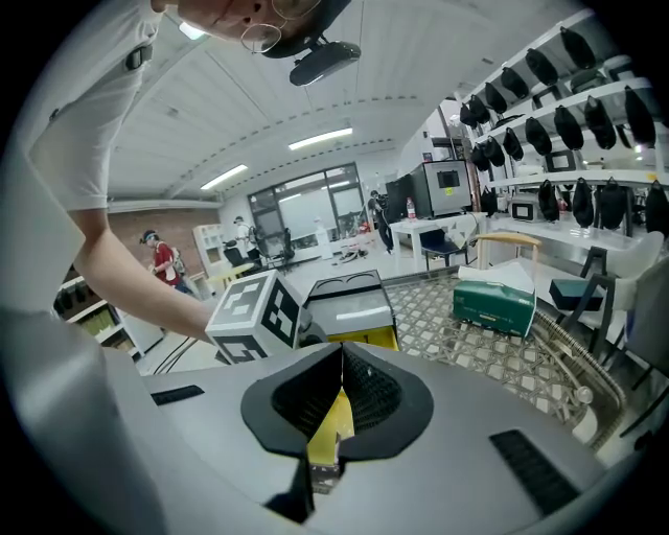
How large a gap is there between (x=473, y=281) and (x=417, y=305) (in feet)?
0.550

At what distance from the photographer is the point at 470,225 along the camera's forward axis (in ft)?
3.571

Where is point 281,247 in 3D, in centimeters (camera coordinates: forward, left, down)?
(421.5, 165.3, -52.5)

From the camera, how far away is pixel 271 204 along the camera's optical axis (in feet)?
13.627

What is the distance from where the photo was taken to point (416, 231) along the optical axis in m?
1.146

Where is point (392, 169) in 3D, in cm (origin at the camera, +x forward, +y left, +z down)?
(377.2, -138.7, -260.3)

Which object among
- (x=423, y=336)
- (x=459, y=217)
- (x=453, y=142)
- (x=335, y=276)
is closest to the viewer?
(x=423, y=336)

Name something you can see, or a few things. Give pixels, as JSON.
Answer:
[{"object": "green carton", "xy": [493, 302]}, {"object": "metal mesh tabletop", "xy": [460, 351]}]

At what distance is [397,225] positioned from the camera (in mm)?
1485

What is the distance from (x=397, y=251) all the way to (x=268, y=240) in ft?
12.992

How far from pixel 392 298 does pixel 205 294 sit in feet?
13.844

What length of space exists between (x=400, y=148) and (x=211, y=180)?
4.732 meters

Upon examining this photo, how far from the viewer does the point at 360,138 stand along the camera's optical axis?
317.6 cm

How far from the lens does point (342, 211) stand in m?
4.221

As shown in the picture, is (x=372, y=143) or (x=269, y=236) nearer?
(x=372, y=143)

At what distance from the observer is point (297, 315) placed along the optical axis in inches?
6.65

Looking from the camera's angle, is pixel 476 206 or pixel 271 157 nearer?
pixel 476 206

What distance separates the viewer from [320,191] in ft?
13.369
